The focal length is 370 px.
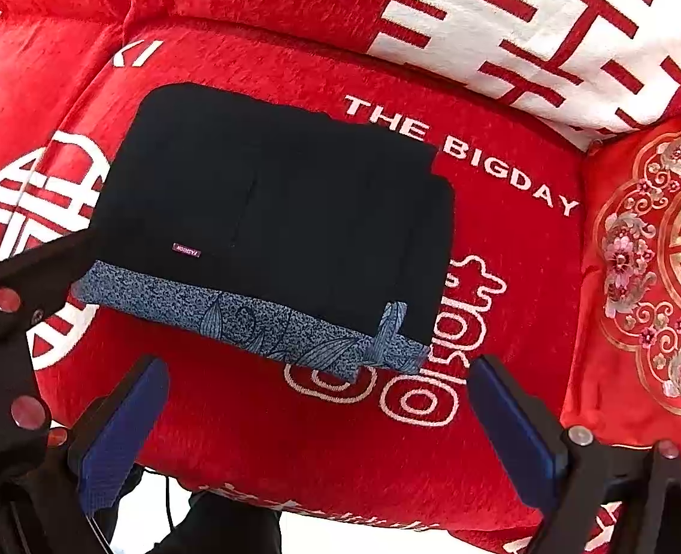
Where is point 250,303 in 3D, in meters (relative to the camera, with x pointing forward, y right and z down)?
(0.245, -0.060, 0.018)

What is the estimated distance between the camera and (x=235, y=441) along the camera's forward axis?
0.963ft

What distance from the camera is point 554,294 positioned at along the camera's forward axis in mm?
352

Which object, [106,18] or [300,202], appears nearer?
[300,202]

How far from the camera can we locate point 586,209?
1.212 feet

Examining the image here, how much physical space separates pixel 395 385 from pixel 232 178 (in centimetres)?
21.7

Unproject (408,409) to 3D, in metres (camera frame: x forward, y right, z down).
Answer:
(0.312, 0.061, 0.118)

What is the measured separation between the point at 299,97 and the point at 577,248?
0.355 m

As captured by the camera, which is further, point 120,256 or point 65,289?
point 120,256

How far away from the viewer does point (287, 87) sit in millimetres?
351

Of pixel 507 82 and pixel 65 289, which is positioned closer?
pixel 65 289

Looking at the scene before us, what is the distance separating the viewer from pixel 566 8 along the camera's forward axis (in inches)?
9.36

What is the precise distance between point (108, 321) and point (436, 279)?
286mm

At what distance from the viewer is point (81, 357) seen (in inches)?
10.86

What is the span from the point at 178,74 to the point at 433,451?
1.553 feet

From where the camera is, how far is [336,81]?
0.361 metres

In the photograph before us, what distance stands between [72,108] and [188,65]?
159 millimetres

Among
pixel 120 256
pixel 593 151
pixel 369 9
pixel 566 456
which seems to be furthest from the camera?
pixel 593 151

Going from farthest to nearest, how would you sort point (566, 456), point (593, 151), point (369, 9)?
point (593, 151)
point (369, 9)
point (566, 456)

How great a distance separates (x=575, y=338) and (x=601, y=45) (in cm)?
31.4

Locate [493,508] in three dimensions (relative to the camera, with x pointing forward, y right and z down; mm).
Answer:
(327, 172, 258)

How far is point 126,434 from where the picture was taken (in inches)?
3.19

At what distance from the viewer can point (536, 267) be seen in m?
0.355
